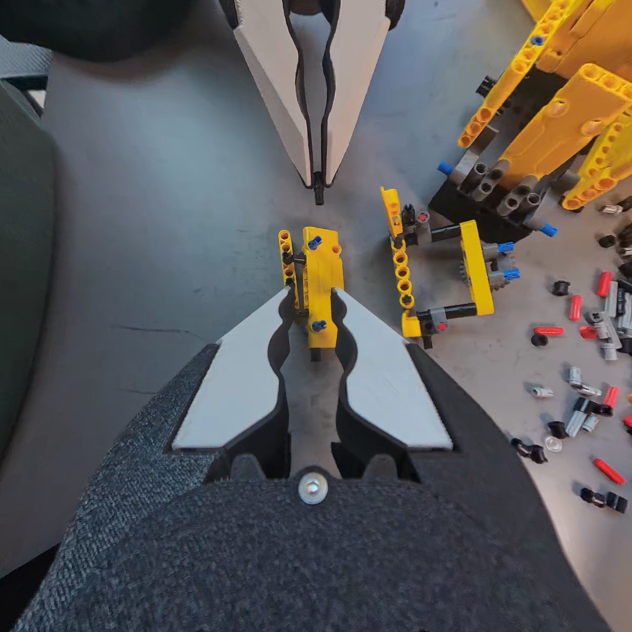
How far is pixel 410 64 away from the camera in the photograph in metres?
0.196

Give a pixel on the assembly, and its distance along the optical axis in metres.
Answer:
(323,273), 0.157 metres

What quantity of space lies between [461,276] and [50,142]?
0.287m

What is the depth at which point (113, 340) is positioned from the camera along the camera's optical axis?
162 mm

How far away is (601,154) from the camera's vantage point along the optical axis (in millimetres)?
139

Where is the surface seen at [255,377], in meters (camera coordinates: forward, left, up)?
(0.081, 0.018, -0.019)

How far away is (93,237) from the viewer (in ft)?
0.565

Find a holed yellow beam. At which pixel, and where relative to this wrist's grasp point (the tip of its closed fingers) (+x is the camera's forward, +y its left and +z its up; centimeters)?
[285, 256], offset (0.8, 1.8, 2.2)

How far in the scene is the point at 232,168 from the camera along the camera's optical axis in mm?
181

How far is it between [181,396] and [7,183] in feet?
0.583

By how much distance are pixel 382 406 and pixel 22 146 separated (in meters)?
0.248

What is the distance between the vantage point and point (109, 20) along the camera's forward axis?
0.176m

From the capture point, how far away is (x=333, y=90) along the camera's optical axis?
4.58 inches

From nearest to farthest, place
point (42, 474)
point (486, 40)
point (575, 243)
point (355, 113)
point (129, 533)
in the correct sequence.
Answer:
point (129, 533) < point (355, 113) < point (42, 474) < point (575, 243) < point (486, 40)

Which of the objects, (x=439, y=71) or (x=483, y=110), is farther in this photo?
(x=439, y=71)

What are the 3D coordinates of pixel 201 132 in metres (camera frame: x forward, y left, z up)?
(0.185, 0.080, 0.128)

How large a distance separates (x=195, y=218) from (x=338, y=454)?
0.174 metres

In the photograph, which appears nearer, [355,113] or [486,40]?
[355,113]

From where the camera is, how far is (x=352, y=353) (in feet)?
0.314
